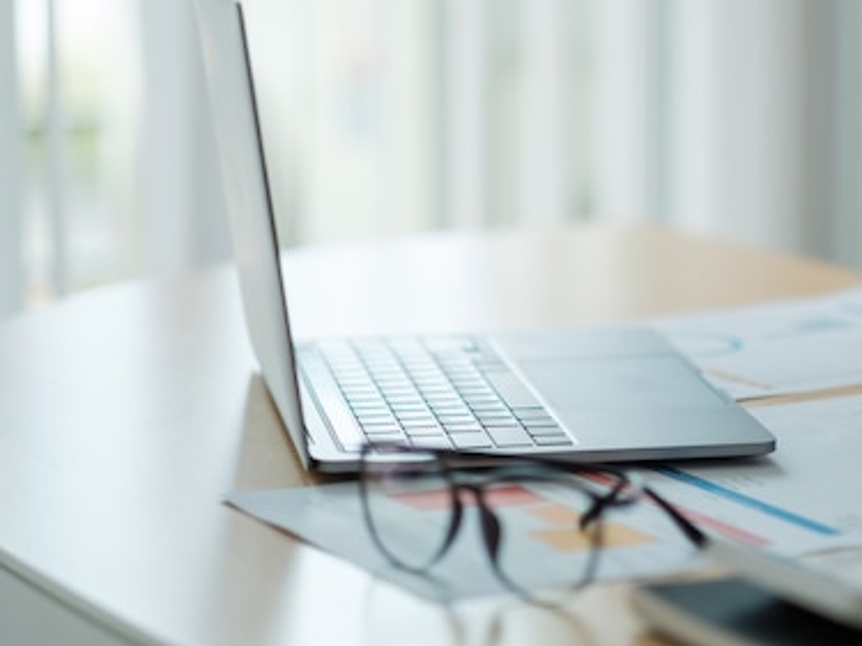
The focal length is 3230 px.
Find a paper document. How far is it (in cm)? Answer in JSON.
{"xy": [810, 341], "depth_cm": 153.2}
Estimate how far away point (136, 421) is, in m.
1.357
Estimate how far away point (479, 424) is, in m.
1.313
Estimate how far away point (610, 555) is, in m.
1.154
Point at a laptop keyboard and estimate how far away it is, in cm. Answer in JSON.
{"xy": [426, 396], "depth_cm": 136.0}
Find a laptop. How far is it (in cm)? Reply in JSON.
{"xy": [442, 366], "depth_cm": 142.3}
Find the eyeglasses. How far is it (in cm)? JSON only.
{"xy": [499, 506], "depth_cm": 120.3}
